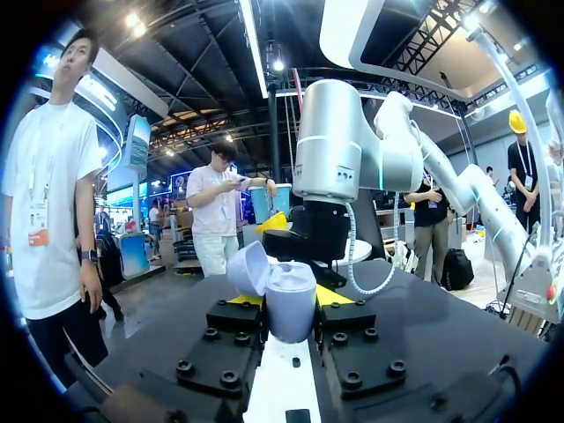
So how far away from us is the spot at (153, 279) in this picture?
2.34 meters
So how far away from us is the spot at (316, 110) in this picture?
0.23 meters
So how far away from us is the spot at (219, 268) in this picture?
1.17 meters
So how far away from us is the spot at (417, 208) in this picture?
1.39 meters
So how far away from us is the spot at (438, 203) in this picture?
1.24 meters
